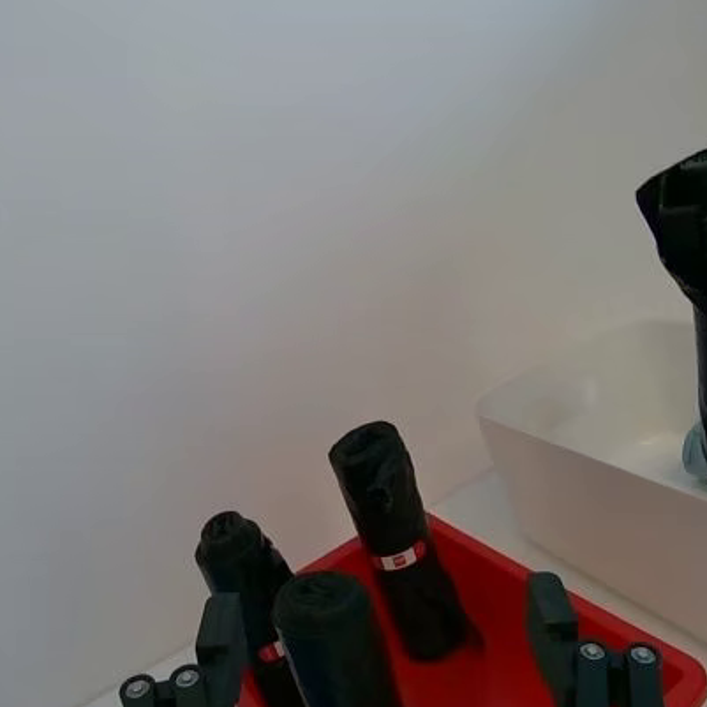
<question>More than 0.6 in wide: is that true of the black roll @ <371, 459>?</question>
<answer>yep</answer>
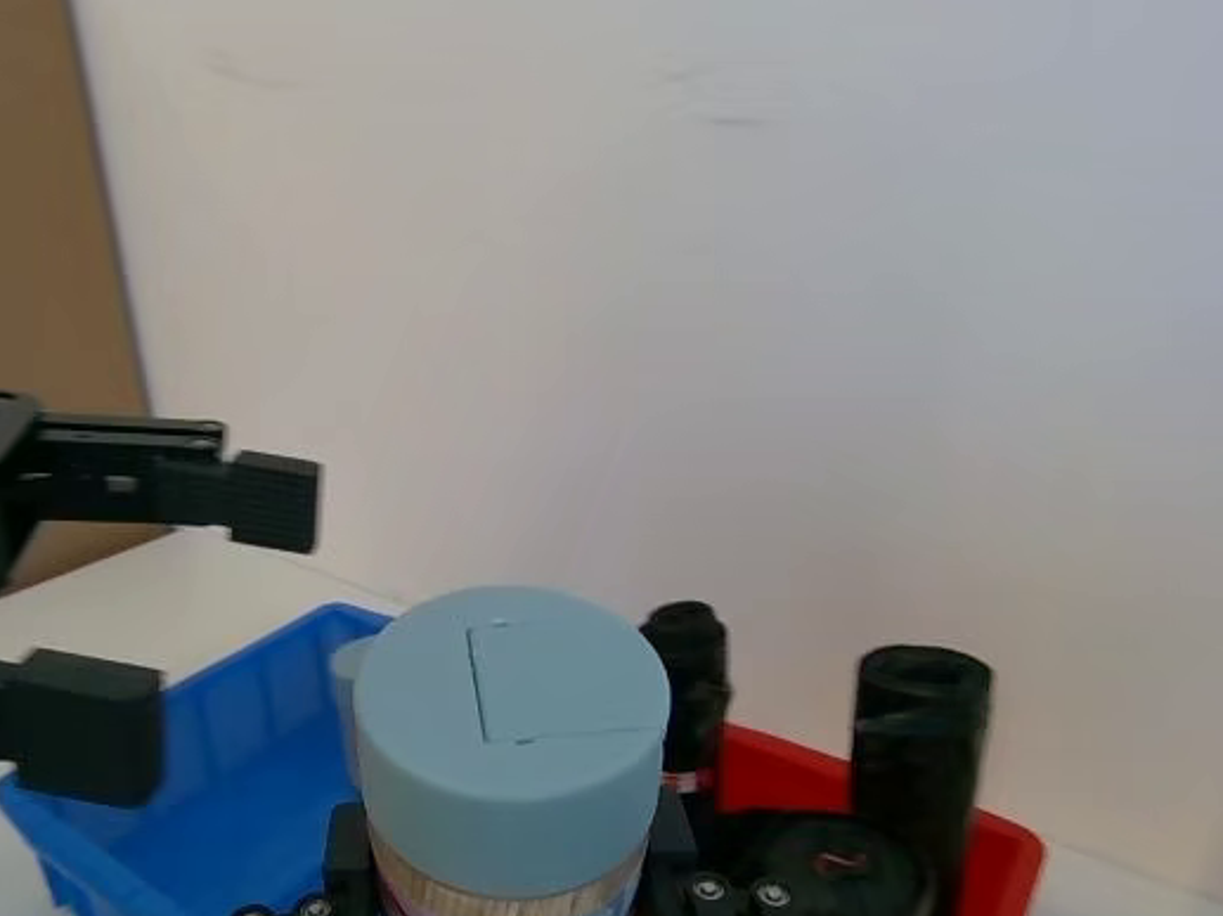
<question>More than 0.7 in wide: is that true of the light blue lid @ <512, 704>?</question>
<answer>yep</answer>
